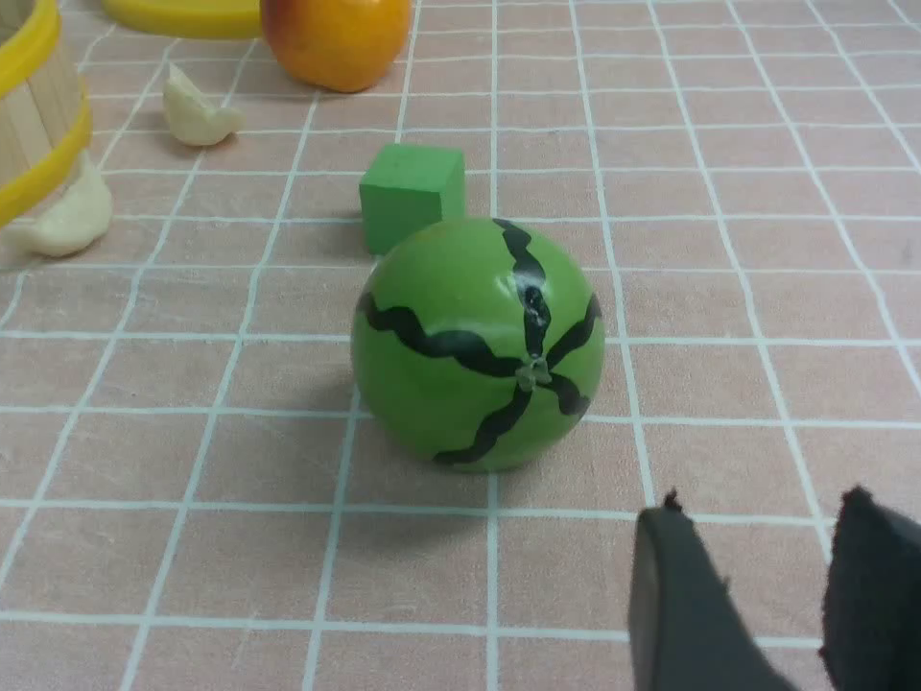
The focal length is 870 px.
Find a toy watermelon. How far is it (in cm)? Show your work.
Location: (478, 345)
Opposite edges: (361, 292), (594, 396)
Size in pixels = sqrt((594 - 361)**2 + (396 - 292)**2) = 255 px
Physical size ~ 7.4 cm
Depth = focal length * physical size / size in pixels = 870 * 7.4 / 255 = 25.2 cm
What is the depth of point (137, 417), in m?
0.31
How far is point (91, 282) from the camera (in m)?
0.37
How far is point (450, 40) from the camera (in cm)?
53.4
